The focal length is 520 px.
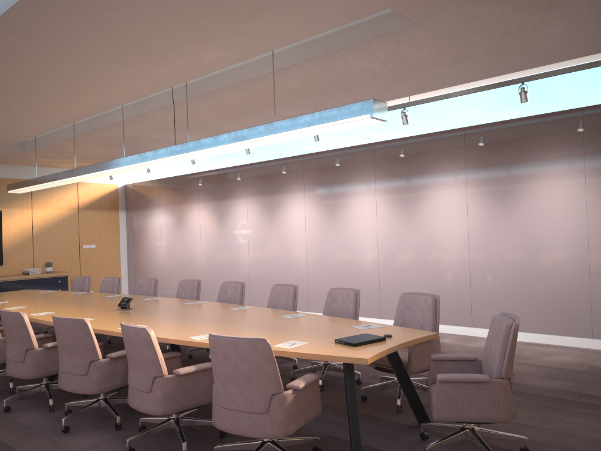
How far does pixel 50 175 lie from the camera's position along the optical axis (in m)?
7.30

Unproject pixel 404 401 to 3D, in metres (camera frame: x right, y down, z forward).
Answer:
(0.95, 1.62, 4.79)

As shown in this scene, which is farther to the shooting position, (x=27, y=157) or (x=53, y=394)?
(x=27, y=157)

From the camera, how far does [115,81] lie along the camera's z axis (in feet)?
16.3

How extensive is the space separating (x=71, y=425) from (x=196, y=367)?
1.53 metres

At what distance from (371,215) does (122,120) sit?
418cm

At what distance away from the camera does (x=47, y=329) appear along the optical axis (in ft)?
31.0

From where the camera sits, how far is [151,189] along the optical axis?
1293 cm

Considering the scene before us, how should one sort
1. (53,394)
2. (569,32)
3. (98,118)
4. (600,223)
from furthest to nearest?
(98,118) > (600,223) > (53,394) > (569,32)

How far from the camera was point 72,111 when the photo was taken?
6062mm

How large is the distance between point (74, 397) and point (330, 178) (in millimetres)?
5494

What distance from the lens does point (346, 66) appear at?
4.79 m

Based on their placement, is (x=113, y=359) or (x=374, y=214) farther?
(x=374, y=214)

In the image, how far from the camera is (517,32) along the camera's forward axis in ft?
13.4

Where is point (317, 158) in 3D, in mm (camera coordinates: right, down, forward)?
(313, -1215, 9409)

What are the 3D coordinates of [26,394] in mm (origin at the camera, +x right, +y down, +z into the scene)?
(-2635, 1626, 4998)

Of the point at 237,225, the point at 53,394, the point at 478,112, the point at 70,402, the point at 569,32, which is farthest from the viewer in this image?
the point at 237,225

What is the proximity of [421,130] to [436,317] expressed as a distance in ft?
14.4

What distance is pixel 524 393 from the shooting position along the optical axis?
4.88 metres

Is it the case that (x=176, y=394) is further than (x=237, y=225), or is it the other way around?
(x=237, y=225)

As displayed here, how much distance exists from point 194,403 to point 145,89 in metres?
3.16

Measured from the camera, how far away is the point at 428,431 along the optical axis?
13.3 ft

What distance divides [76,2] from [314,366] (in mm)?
3970
